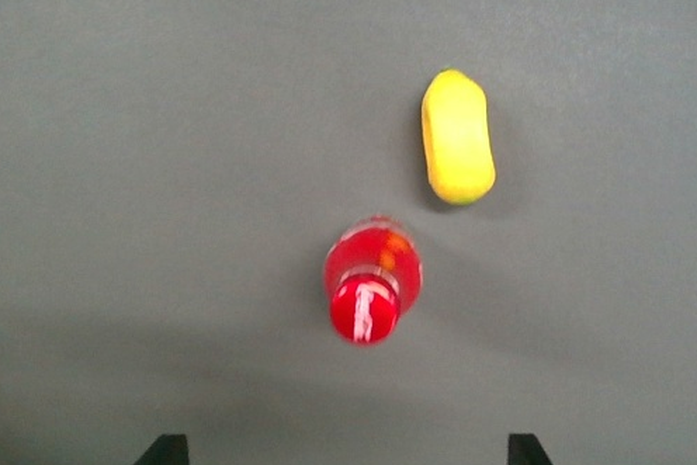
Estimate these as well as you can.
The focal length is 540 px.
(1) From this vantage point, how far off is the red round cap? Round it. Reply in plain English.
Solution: The red round cap lies at roughly 8 in from the camera.
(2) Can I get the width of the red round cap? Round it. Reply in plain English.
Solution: The red round cap measures 1 in across.
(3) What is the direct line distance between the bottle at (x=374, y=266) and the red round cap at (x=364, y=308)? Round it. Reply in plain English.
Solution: distance from the bottle at (x=374, y=266) to the red round cap at (x=364, y=308) is roughly 1 in
